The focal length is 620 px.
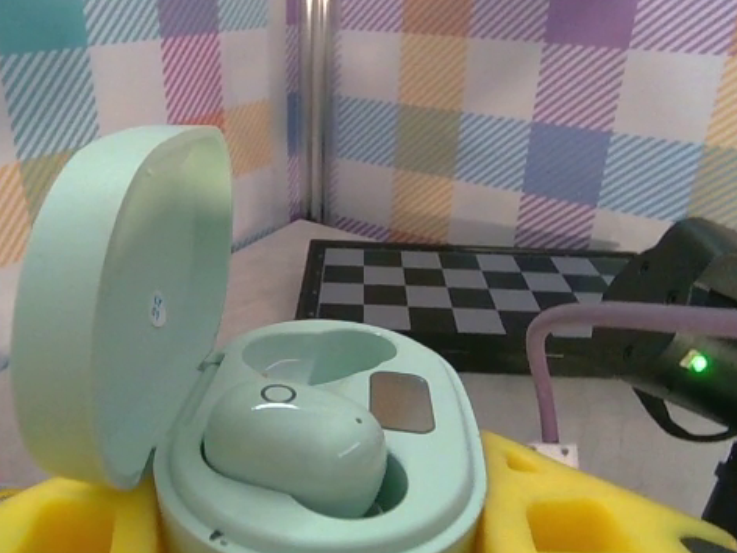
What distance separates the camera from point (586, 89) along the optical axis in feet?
2.239

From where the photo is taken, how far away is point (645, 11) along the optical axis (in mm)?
628

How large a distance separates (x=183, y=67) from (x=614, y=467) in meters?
0.548

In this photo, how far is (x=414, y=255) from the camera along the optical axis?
2.163ft

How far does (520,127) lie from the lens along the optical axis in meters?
0.733

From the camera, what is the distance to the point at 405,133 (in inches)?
31.88

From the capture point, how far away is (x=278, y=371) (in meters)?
0.097

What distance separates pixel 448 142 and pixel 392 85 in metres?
0.106

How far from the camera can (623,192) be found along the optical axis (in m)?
0.705

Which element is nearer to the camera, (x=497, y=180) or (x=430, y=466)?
(x=430, y=466)

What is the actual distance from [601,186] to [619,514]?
70.0cm

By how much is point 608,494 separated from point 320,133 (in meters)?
0.813

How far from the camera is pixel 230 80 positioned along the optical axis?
0.705 meters

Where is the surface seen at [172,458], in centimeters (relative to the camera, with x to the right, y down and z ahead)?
(-2.2, 2.1, 6.9)

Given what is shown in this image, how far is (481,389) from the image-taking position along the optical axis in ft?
1.723

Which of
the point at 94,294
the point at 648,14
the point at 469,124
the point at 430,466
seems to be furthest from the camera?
the point at 469,124

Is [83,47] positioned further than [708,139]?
No

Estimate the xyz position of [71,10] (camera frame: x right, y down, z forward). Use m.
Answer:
(-0.260, -0.234, 0.504)

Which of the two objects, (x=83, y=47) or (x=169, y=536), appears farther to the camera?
(x=83, y=47)

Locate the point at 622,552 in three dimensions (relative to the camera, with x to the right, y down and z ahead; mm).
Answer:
(26, 28, 65)

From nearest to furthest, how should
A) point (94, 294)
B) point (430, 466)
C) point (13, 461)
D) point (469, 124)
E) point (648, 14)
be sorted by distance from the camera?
1. point (94, 294)
2. point (430, 466)
3. point (13, 461)
4. point (648, 14)
5. point (469, 124)

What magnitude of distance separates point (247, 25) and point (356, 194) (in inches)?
11.11

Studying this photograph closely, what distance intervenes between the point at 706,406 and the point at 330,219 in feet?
2.338
